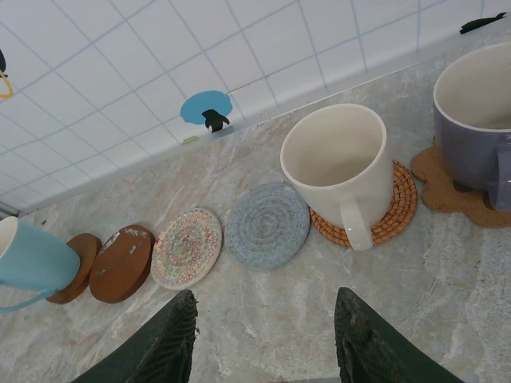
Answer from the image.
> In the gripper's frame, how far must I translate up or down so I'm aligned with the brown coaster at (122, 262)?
Move the gripper 197 millimetres down.
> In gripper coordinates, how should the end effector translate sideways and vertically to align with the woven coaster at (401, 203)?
It's 131 millimetres right and 67 millimetres down in the gripper's frame.
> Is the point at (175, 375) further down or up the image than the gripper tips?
In the image, the point at (175, 375) appears further down.
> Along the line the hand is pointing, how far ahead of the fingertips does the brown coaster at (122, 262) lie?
About 265 millimetres along the axis.
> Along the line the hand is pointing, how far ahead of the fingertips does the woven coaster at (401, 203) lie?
About 192 millimetres along the axis.
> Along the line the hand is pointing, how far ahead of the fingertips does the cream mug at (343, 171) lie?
About 214 millimetres along the axis.
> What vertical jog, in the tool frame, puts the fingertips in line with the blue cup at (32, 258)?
The up/down move of the end effector in its own frame that lines it up with the blue cup at (32, 258) is 176 millimetres down.
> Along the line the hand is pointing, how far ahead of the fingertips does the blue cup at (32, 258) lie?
About 242 millimetres along the axis.
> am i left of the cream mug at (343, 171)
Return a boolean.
True
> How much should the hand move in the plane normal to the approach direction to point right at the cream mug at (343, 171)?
To center the cream mug at (343, 171) on the tool axis, the gripper moves 78 millimetres right and 42 millimetres down.
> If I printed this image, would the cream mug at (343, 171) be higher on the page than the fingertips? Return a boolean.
True.
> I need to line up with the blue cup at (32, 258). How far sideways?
Roughly 293 millimetres left.
